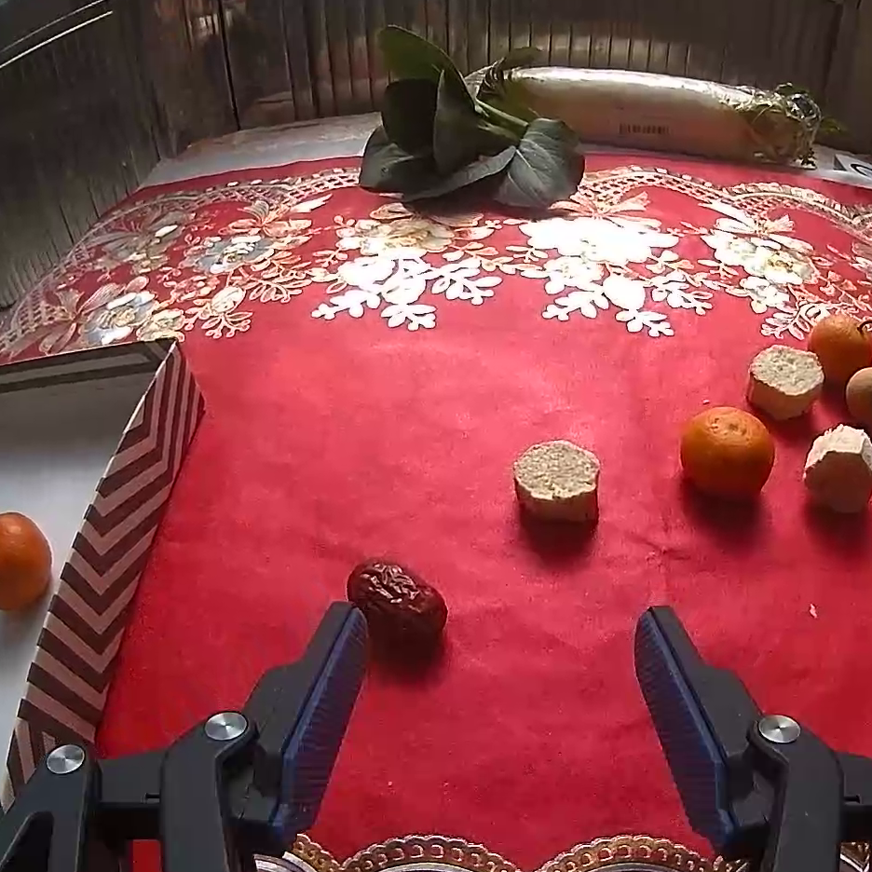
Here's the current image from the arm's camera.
> To crop this photo so the mandarin located at (7, 560) stays in but the red date is cut off, which side should I trim from, right or left?
A: left
B: right
B
> Seen from the camera, in which direction would pushing the mandarin located at (7, 560) sideways first bring it nearer to the red date: left or right?
A: left
B: right
B
